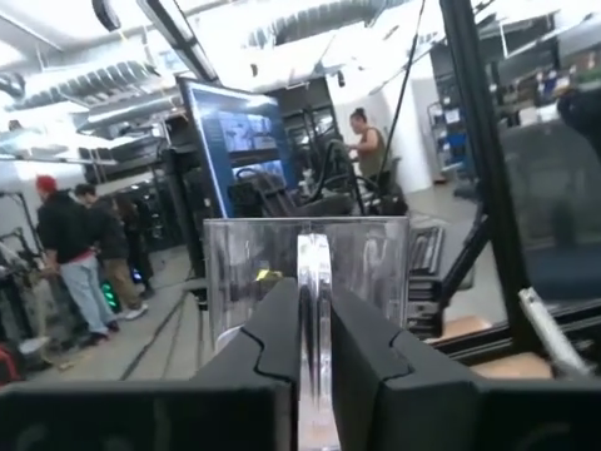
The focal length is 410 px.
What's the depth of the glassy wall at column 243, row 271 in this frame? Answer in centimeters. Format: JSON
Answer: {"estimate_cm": 13.0}
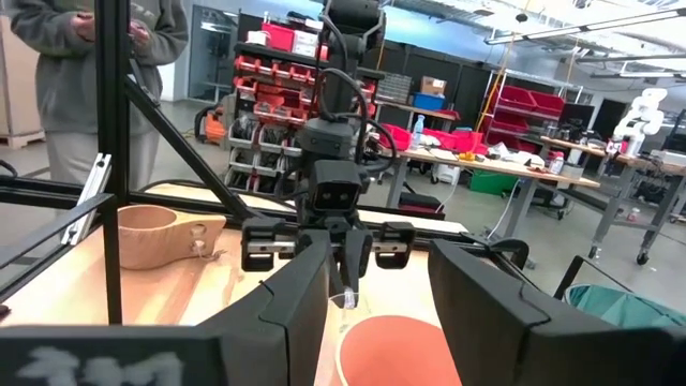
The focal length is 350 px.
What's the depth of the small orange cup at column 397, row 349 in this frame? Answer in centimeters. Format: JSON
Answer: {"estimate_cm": 19.3}
